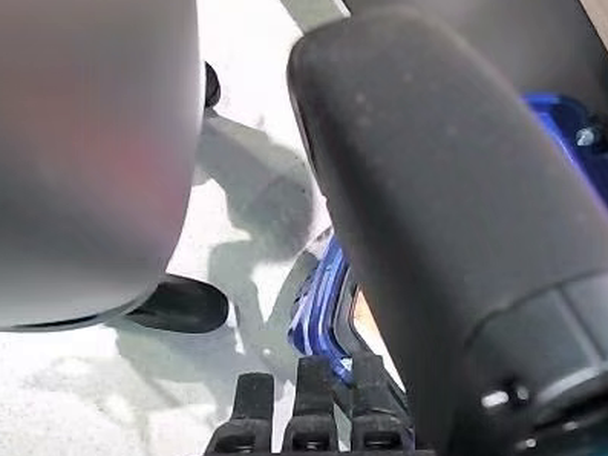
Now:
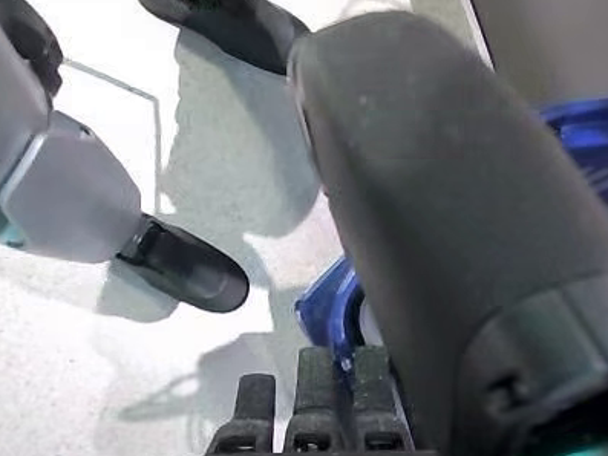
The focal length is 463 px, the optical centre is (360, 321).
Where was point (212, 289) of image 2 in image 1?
[196, 316]
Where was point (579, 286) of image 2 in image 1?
on the gripper
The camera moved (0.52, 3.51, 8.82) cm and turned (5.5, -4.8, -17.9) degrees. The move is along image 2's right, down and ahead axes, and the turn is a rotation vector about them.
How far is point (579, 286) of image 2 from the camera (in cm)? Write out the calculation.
Same point in image 1: it moves with the camera, so can't triangulate
Depth by eye ≈ 5.4 cm
